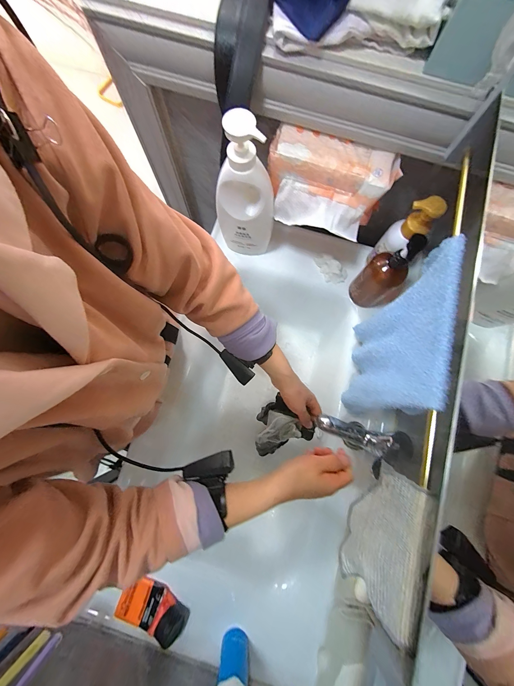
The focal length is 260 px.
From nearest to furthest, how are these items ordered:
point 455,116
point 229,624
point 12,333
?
point 12,333
point 455,116
point 229,624

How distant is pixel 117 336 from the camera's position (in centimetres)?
24.7

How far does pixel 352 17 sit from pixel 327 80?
6.3 cm

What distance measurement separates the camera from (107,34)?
409mm

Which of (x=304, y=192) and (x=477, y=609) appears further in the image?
(x=304, y=192)

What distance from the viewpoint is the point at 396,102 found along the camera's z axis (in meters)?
0.379

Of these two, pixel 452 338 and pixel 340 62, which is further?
pixel 340 62

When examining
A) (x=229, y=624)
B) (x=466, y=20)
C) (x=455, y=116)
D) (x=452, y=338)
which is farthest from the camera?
(x=229, y=624)

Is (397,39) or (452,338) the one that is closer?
(452,338)

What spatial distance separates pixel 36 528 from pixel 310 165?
582 mm

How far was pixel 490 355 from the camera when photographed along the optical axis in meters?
0.638

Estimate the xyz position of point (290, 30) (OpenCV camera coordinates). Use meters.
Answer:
(0.045, -0.425, 0.348)

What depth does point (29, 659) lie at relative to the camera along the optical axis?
340 millimetres

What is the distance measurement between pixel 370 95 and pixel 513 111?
0.198m

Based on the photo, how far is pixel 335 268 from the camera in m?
0.605

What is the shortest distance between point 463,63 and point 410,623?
2.228 ft

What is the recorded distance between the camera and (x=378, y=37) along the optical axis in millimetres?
350

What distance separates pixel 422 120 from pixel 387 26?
12.2 cm

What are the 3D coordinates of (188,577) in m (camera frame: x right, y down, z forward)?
(-0.146, 0.503, 0.548)

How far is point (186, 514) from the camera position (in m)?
0.311

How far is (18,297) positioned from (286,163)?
461mm

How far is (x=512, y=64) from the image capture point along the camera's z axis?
284 millimetres

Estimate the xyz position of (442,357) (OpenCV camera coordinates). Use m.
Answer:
(0.207, 0.016, 0.286)
